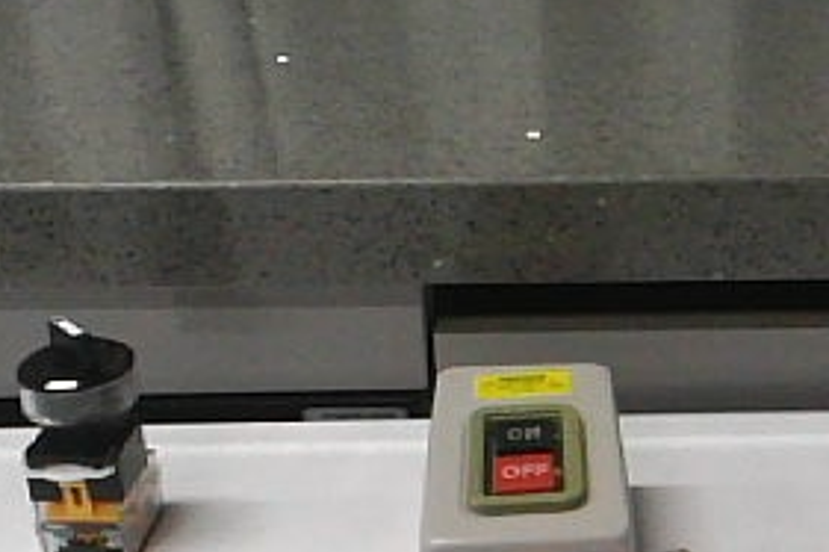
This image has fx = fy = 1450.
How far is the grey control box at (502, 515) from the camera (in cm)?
39.2
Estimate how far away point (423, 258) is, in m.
0.511
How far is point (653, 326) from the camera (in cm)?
53.6
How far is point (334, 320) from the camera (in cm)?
53.7
